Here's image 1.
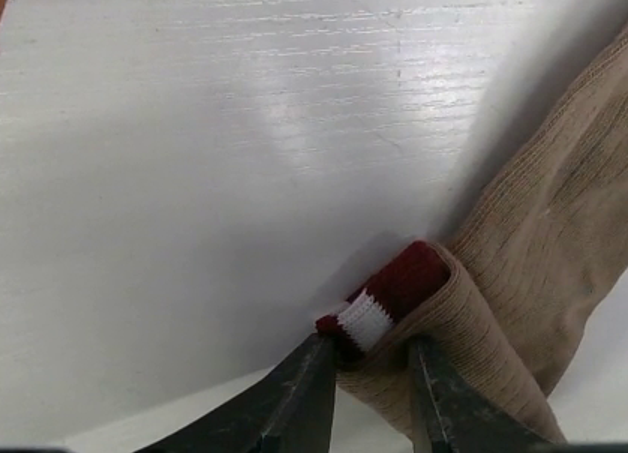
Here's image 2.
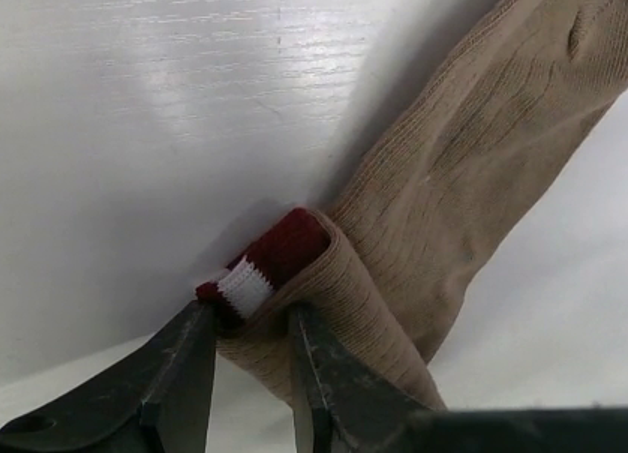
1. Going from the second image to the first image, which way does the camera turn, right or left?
Left.
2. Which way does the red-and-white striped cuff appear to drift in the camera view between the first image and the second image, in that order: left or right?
Left.
